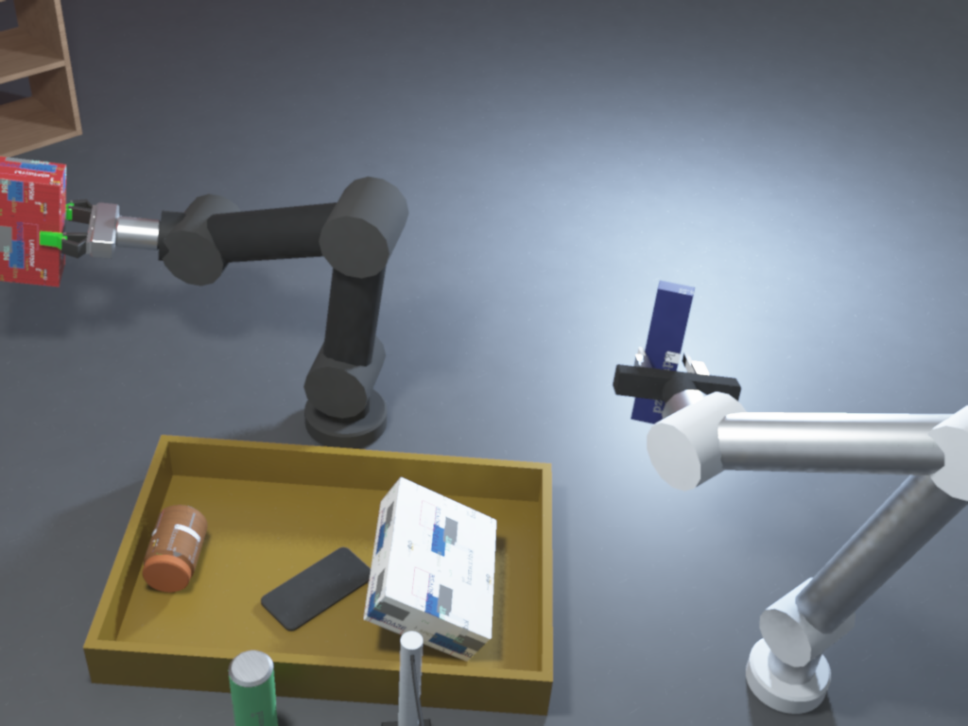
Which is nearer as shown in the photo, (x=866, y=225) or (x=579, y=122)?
(x=866, y=225)

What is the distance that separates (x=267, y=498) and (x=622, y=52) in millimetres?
1831

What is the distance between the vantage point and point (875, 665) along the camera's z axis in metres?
1.668

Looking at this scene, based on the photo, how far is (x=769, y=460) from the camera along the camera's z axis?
1.299 meters

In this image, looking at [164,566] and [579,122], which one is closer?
[164,566]

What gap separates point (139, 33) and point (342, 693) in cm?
211.0

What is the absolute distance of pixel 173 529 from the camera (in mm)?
1682

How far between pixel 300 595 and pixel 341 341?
389 millimetres

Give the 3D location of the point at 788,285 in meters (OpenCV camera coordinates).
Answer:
(0.607, -0.153, 2.378)

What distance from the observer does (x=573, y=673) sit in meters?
1.626

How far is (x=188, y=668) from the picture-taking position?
5.044ft

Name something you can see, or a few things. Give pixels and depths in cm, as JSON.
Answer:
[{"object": "box", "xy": [433, 570], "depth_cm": 162.1}]

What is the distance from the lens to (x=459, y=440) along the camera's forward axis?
6.460ft

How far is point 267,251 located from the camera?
1.806m

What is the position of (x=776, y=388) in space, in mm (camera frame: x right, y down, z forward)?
(521, 45, 2128)

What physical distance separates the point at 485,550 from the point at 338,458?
0.928 feet

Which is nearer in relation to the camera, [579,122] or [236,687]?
[236,687]

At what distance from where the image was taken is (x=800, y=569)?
1798 millimetres
